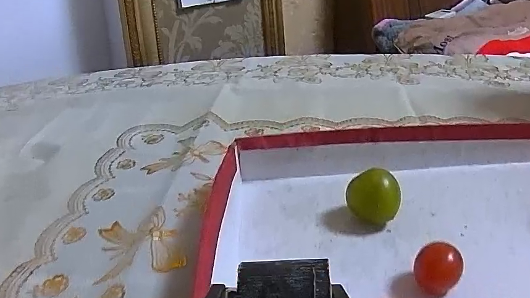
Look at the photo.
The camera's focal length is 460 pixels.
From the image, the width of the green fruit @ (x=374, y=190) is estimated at 3 cm.
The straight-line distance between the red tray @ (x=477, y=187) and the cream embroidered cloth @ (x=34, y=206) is 34 cm.
